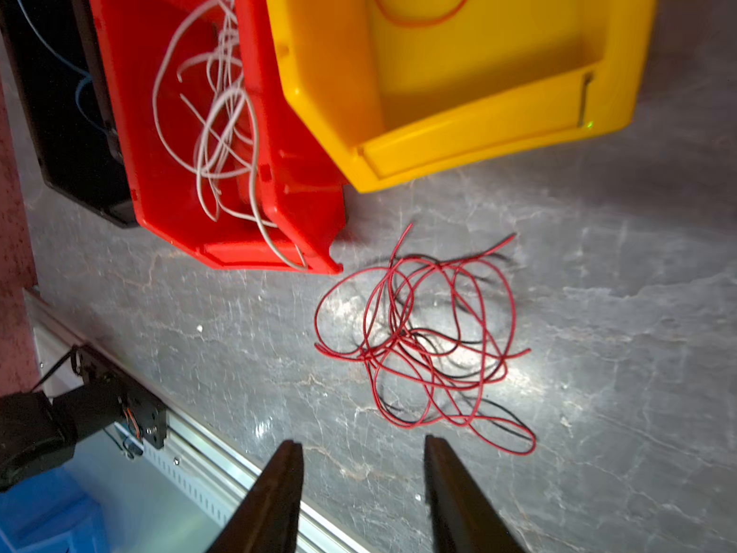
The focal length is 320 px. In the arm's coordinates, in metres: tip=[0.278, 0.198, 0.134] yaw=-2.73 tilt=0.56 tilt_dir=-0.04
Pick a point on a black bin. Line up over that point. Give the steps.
Black bin: at (57, 122)
Spot straight below the gripper: (458, 321)
Offset right in the image ≈ -0.314 m
Offset up in the image ≈ 0.126 m
Image right, in the arm's axes = (cos(yaw), sin(yaw)) = (cos(-2.73), sin(-2.73)) = (-0.916, -0.400)
Image up, in the arm's axes = (-sin(yaw), cos(yaw)) = (0.400, -0.916)
Move = offset right × image right + offset up × image up = -0.314 × (-0.916, -0.400) + 0.126 × (0.400, -0.916) = (0.338, 0.010) m
New position = tip + move = (0.278, 0.198) + (0.338, 0.010) = (0.616, 0.208) m
Distance to move = √(0.338² + 0.010²) = 0.338 m
Lined up already (within 0.02 m)? 0.338 ≥ 0.02, so no
